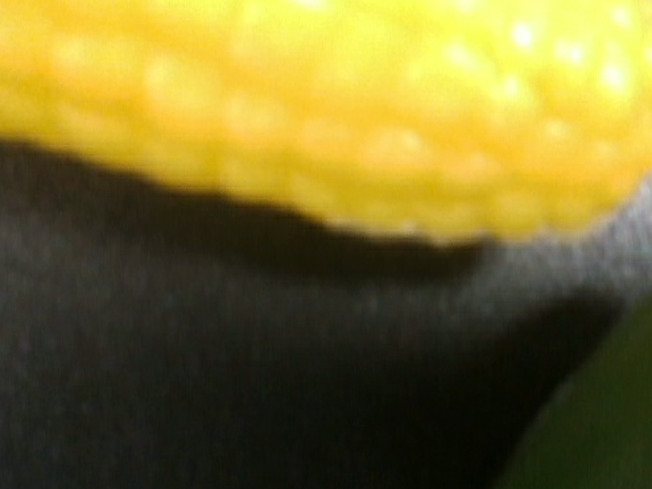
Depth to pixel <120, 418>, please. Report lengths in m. 0.068 metres
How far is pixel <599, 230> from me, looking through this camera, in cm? 6.5 centimetres
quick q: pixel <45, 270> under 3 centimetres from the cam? No
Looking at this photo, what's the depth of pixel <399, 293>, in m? 0.066 metres
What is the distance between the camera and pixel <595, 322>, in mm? 65 millimetres
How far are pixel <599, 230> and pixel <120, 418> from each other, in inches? 1.7 inches
